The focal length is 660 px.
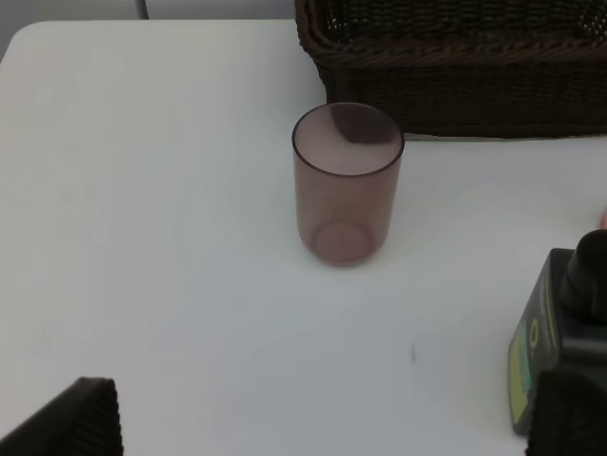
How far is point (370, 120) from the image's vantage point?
0.424m

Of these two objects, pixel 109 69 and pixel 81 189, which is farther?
pixel 109 69

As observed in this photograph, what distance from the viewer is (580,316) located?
0.309 meters

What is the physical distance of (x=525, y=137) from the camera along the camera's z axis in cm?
54.4

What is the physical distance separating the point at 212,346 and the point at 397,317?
122 mm

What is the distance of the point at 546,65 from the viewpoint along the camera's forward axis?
18.49 inches

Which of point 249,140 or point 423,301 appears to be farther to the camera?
point 249,140

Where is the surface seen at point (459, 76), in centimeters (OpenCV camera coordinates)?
(11.2, -10.9, 47.8)

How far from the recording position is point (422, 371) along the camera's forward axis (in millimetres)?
413

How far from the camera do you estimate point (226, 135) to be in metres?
0.551

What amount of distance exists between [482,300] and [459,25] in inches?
11.62

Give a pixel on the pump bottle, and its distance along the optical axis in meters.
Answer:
(582,328), 0.309 meters

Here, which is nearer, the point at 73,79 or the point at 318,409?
the point at 318,409

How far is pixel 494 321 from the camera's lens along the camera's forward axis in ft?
1.428

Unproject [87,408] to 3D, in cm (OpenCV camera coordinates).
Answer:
(-3.4, 2.9, 10.7)

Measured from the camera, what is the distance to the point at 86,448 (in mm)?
106

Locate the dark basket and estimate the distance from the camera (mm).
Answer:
[478, 54], 458 mm

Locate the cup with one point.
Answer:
[346,182]

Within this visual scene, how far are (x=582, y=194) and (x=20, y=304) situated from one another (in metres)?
0.411

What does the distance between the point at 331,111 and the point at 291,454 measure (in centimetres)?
21.0
